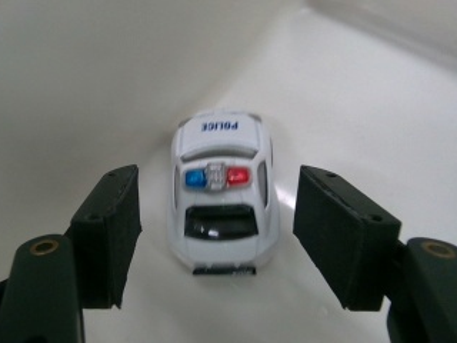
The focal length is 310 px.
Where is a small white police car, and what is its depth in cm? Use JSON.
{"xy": [223, 212], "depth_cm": 11.6}
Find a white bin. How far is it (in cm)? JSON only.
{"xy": [44, 96], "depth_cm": 8.2}
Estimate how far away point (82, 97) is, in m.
0.091
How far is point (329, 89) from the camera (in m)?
0.141
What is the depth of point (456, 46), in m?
0.131
